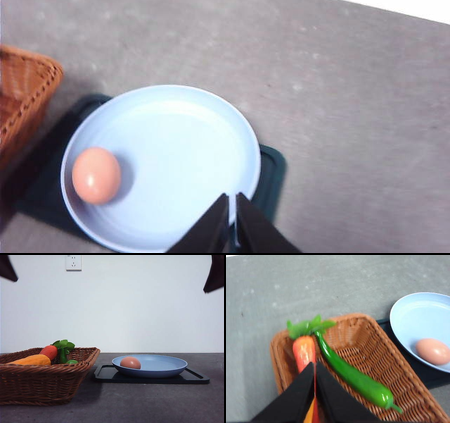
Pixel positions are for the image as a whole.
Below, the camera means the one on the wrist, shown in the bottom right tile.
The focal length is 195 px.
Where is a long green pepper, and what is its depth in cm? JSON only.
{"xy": [355, 377], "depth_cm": 31.6}
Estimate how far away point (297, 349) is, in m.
0.318
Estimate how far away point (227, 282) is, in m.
0.558
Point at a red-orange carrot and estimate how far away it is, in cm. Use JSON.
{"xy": [304, 351], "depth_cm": 31.6}
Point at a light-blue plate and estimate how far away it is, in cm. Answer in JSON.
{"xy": [415, 320], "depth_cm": 44.8}
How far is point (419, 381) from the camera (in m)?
0.286
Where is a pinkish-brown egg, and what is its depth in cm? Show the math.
Location: (432, 351)
Endpoints: (432, 339), (432, 364)
Span in pixels = 364 - 339 = 25 px
Actual span ~ 4.6 cm
Depth = focal length * actual span / span in pixels = 195 * 4.6 / 25 = 35.9 cm
